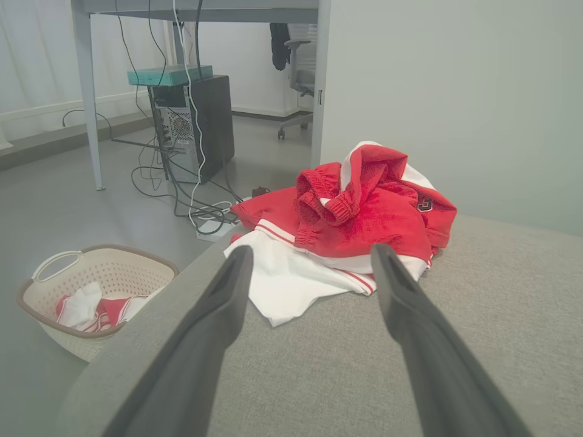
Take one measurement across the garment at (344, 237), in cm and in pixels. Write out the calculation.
Physical size ≈ 15.6 cm
Endpoints: (310, 169), (371, 292)
Apparent size = sqrt((371 - 310)^2 + (292 - 169)^2) = 137 px
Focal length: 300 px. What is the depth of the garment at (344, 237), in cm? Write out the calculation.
Distance = focal length * physical size / apparent size = 300 * 15.6 / 137 = 34.2 cm
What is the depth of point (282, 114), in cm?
258.1
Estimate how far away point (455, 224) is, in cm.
45.3
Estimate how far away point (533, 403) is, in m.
0.220
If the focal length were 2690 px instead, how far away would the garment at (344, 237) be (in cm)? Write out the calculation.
Distance = focal length * physical size / apparent size = 2690 * 15.6 / 137 = 306.3 cm
